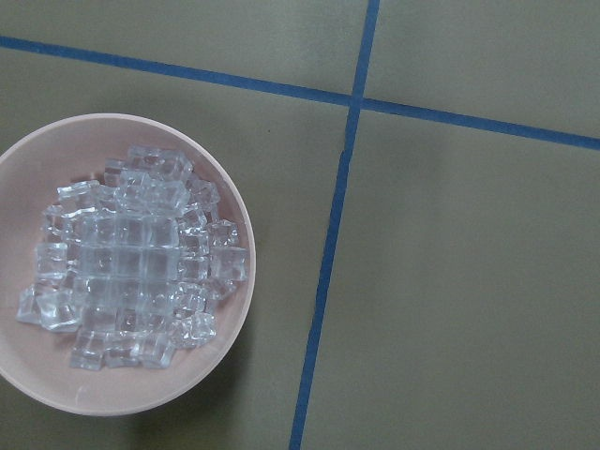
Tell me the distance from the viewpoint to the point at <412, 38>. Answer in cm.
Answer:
Somewhere near 38.9cm.
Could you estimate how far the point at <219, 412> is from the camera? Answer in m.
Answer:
Somewhere near 0.382m.
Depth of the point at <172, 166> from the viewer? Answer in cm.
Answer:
Estimated at 32.5cm.
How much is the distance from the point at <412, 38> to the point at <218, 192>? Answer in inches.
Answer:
Estimated: 8.8in.
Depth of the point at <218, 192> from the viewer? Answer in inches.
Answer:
It's roughly 13.4in from the lens.
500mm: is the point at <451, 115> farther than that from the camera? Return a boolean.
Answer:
False
